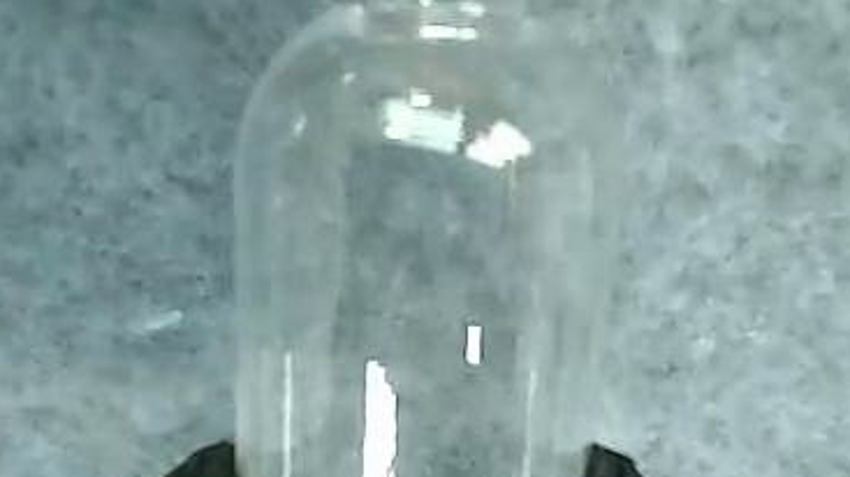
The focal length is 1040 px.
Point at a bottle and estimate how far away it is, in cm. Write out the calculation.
Pixel: (415, 279)
Opposite edges: (238, 336), (590, 347)
Span in pixels = √((590 - 238)² + (347 - 336)²) = 352 px
Actual span ≈ 4.4 cm
Distance from the camera = focal length × actual span / span in pixels = 1040 × 4.4 / 352 = 13.0 cm
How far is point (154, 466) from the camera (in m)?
0.142
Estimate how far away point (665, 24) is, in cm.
12.3
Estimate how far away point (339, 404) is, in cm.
12.7
